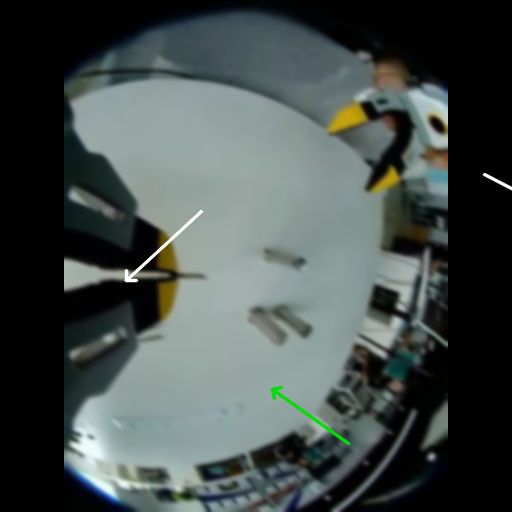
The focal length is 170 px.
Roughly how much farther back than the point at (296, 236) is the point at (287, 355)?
Something like 5.9 cm.
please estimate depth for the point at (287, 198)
About 21.7 cm from the camera.
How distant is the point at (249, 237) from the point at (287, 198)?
About 7.9 cm, straight-line.
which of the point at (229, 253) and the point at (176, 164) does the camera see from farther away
The point at (229, 253) is farther.
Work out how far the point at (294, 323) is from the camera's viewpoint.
21.5 cm from the camera.
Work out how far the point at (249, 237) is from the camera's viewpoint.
I'd say 20.5 cm.
